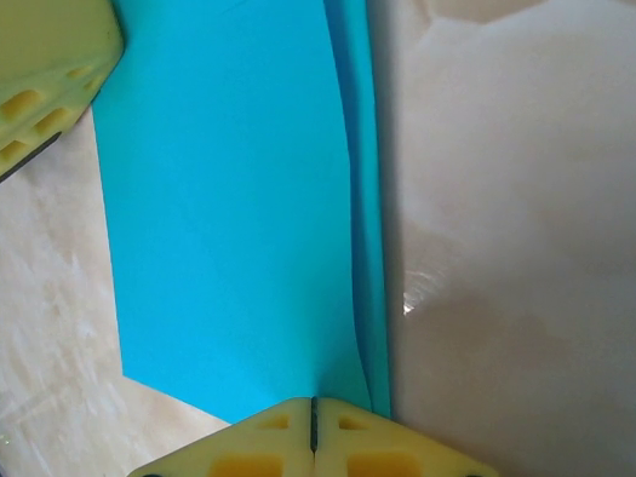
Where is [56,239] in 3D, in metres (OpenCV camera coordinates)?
(-0.091, 0.000, 0.165)

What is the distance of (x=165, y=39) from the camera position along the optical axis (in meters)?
0.101

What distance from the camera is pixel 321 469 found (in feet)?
0.211

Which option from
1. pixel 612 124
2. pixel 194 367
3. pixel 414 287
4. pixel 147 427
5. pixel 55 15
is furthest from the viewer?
pixel 147 427

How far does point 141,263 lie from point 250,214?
0.049 meters

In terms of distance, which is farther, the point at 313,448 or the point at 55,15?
the point at 55,15

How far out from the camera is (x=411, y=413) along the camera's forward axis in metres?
0.081

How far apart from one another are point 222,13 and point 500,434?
0.086 meters

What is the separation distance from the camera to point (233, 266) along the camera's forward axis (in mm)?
101

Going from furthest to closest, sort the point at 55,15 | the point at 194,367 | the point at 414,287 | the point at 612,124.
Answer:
1. the point at 194,367
2. the point at 55,15
3. the point at 414,287
4. the point at 612,124

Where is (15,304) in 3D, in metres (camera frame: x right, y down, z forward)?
(-0.134, 0.029, 0.207)

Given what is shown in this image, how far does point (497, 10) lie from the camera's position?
0.061m

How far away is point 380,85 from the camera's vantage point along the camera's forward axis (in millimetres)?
74

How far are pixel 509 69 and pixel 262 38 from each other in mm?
43

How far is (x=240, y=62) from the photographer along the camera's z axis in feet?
0.288

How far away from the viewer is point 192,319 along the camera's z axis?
11.6cm

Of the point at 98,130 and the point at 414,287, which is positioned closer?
the point at 414,287

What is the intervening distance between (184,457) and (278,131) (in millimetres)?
55

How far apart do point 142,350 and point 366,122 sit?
3.94 inches

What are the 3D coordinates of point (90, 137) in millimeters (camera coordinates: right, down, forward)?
(-65, -29, 136)

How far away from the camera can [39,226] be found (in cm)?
17.3

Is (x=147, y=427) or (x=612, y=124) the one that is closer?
(x=612, y=124)
